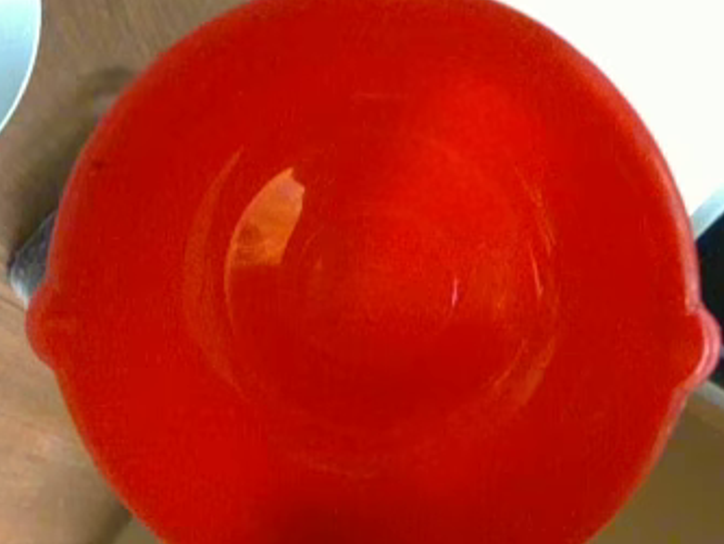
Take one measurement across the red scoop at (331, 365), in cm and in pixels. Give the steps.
Actual span ≈ 6.2 cm
Endpoints: (131, 508), (648, 140)
Apparent span = sqrt((648 - 131)^2 + (508 - 140)^2) = 635 px
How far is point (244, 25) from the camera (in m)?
0.07
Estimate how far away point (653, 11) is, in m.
0.50
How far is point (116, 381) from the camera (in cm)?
7.2
